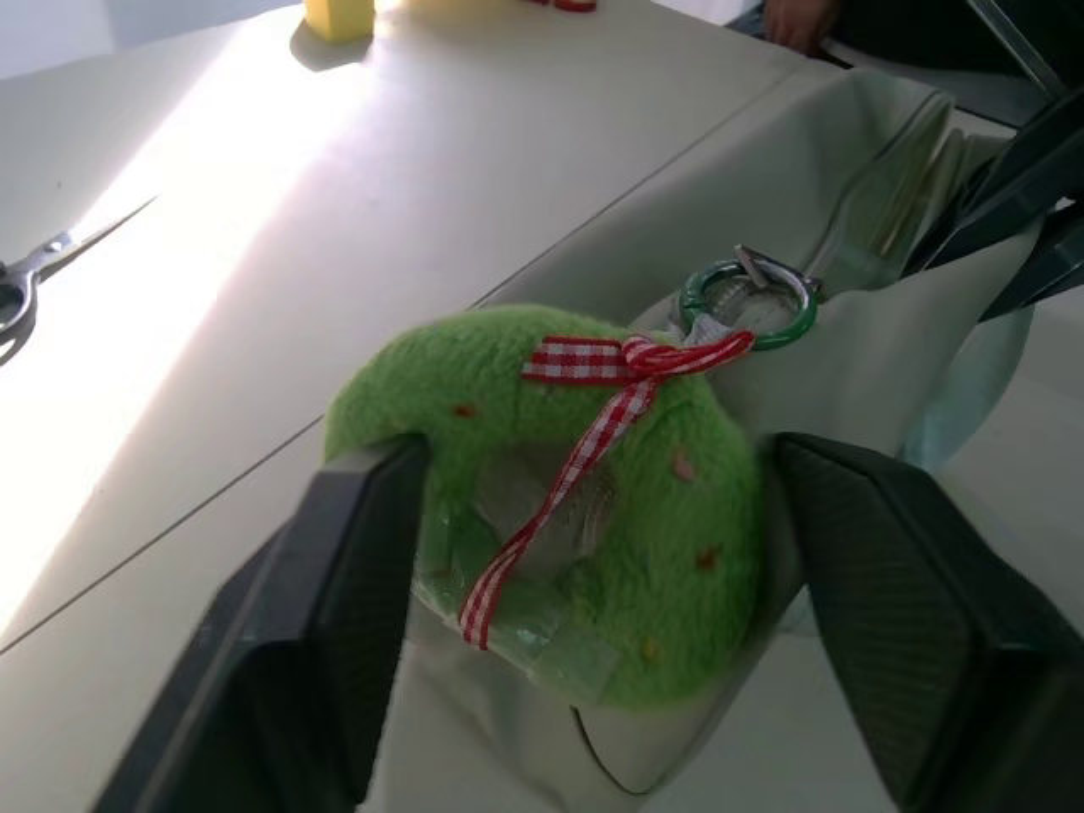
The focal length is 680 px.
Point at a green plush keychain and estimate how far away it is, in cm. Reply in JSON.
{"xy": [634, 622], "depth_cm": 9.8}
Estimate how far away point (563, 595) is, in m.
0.103
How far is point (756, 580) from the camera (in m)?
0.100
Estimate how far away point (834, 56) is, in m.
0.840
